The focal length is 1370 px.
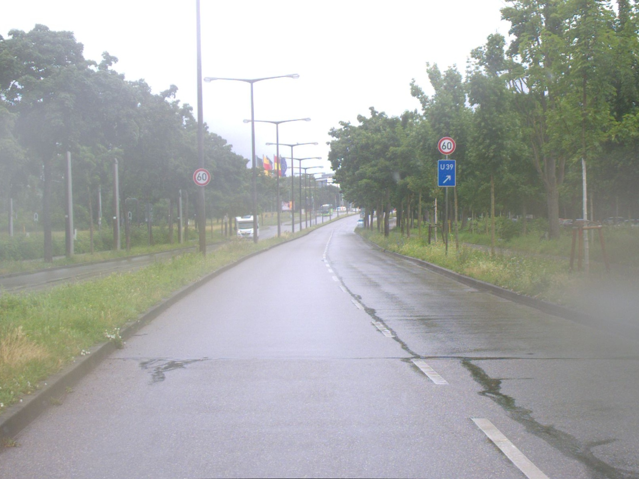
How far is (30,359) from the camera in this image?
39.7ft

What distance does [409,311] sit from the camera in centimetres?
4725

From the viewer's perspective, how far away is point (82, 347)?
14.3 m

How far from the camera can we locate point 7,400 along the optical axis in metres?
10.2

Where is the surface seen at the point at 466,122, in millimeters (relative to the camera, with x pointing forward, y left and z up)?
(49025, -5263, 4156)

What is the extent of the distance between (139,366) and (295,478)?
6.72m

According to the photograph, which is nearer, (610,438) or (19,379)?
(610,438)

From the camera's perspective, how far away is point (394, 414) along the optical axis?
11.1 m

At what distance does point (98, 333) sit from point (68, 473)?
7351 millimetres

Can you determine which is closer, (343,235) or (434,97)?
(343,235)

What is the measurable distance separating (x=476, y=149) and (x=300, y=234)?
744cm

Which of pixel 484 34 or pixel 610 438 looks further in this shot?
pixel 484 34

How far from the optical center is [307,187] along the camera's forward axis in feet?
154

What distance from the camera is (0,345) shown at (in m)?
12.5

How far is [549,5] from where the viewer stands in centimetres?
6329

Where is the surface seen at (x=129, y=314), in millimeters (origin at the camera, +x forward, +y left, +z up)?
(19005, 2638, -1040)

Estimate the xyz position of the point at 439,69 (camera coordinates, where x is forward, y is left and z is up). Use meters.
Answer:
(46.39, -4.07, 5.73)

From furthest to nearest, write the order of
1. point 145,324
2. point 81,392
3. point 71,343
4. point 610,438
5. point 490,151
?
point 490,151 → point 145,324 → point 71,343 → point 81,392 → point 610,438

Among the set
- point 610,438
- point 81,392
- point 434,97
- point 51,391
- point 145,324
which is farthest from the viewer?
point 434,97

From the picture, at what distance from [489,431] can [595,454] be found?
3.13ft

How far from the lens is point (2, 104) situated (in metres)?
51.2

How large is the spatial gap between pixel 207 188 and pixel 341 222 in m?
4.74

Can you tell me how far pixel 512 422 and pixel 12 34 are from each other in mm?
54049
